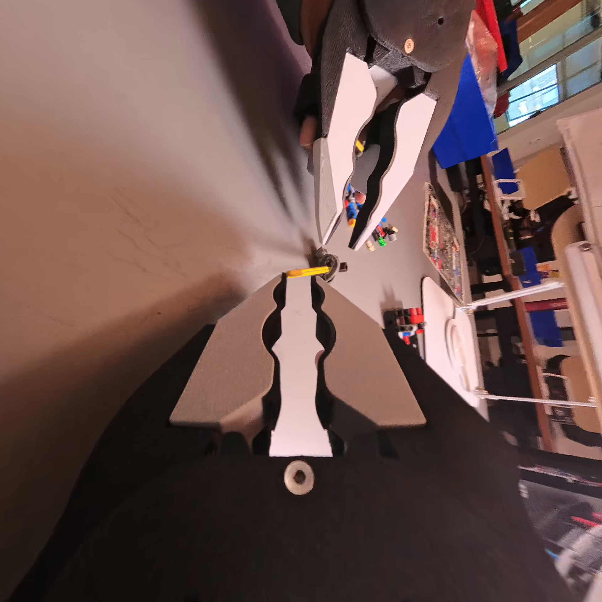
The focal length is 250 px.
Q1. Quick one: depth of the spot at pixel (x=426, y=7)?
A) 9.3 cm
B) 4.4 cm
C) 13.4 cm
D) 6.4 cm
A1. C)

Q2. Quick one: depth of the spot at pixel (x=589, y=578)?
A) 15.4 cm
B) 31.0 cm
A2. B)

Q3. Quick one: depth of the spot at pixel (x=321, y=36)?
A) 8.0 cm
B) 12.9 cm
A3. B)

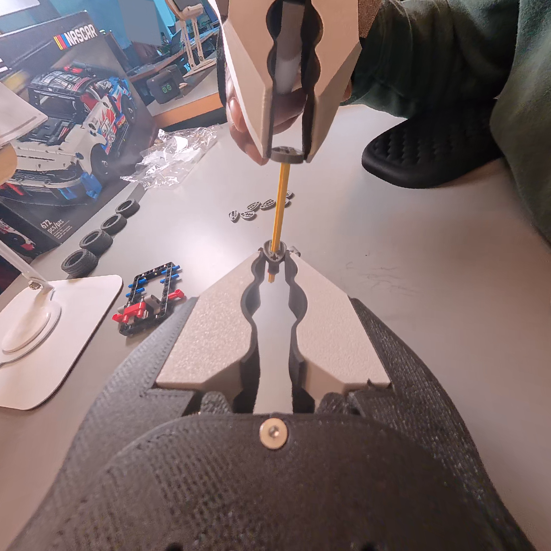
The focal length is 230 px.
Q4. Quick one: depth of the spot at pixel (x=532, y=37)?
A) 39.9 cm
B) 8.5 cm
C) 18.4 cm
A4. C)

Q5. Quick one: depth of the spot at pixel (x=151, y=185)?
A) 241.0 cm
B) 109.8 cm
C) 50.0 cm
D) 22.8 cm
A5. C)

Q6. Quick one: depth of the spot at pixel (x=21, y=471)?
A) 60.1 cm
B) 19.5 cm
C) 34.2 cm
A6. B)

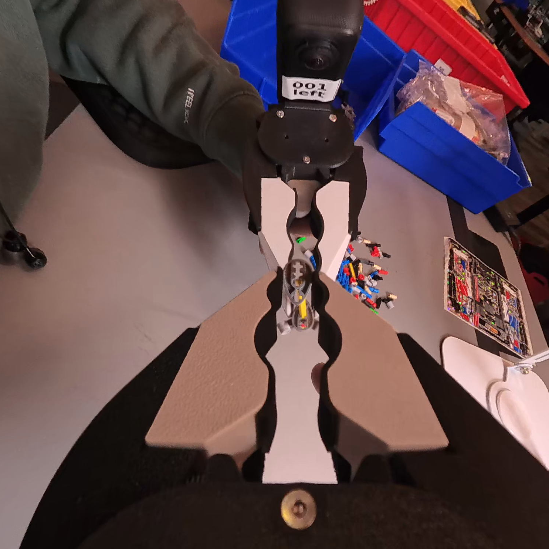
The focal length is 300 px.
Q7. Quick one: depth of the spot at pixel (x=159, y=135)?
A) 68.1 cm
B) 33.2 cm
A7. B)

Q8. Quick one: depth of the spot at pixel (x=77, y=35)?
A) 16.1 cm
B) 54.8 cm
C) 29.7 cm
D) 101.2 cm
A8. C)

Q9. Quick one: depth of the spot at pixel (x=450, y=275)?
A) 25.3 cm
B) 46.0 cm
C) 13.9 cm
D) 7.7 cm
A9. B)

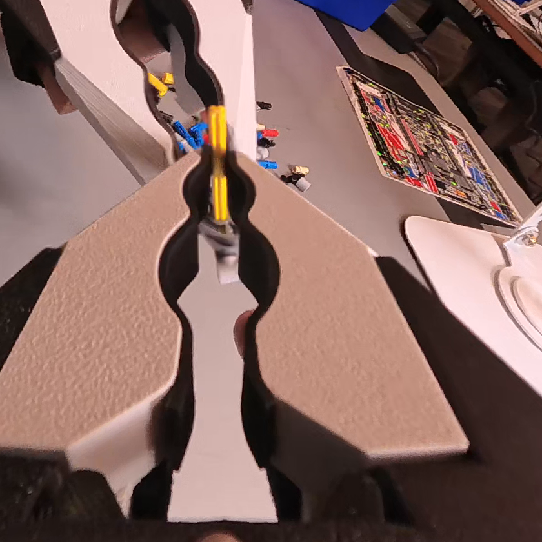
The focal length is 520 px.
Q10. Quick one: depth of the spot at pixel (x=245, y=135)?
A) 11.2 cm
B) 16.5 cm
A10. B)

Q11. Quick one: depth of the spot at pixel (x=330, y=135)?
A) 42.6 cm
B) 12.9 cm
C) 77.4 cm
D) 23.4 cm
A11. A)

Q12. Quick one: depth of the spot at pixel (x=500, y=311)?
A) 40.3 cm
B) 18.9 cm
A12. A)

